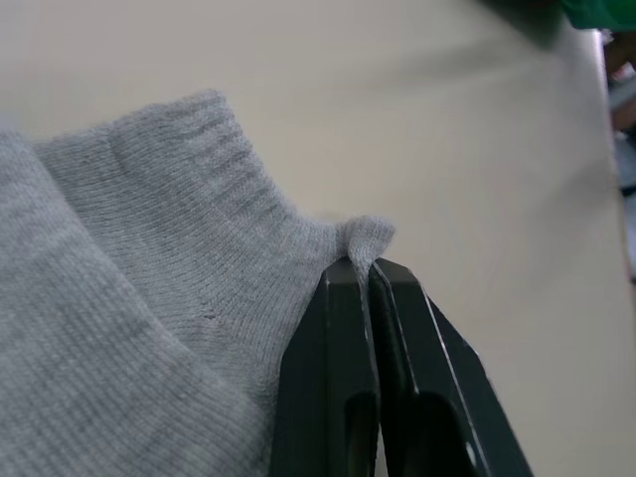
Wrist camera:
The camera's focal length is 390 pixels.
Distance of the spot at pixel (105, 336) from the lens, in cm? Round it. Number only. 7
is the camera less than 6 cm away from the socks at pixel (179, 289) no
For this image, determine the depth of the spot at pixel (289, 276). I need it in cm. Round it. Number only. 9
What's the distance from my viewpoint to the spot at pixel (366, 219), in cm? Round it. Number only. 10
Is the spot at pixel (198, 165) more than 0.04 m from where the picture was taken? yes
